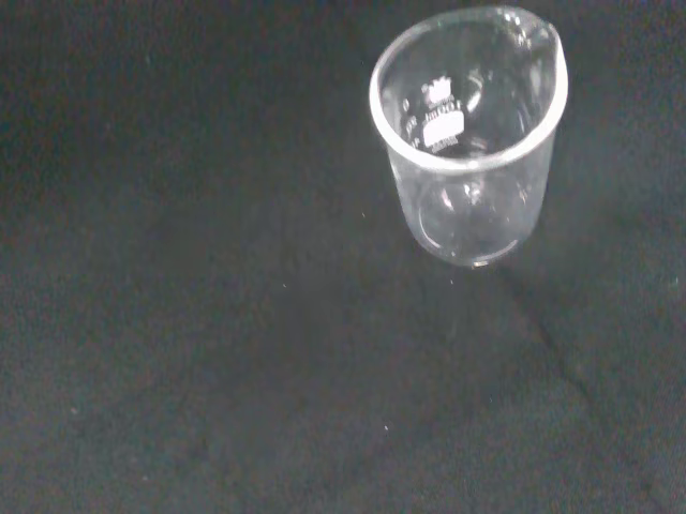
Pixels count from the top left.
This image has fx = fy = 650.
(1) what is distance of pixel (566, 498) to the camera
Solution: Measured from the camera, pixel (566, 498) is 203 mm away.
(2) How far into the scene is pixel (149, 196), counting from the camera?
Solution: Pixel (149, 196) has a depth from the camera of 280 mm.
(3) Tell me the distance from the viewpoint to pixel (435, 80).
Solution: Relative to the camera, pixel (435, 80) sits at a depth of 210 mm.
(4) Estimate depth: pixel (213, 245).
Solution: Relative to the camera, pixel (213, 245) sits at a depth of 264 mm.
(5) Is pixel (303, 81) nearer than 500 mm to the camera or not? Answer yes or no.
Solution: Yes
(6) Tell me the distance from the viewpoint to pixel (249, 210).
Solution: Seen from the camera, pixel (249, 210) lies at a depth of 268 mm.
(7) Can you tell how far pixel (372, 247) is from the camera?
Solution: The estimated depth of pixel (372, 247) from the camera is 251 mm.
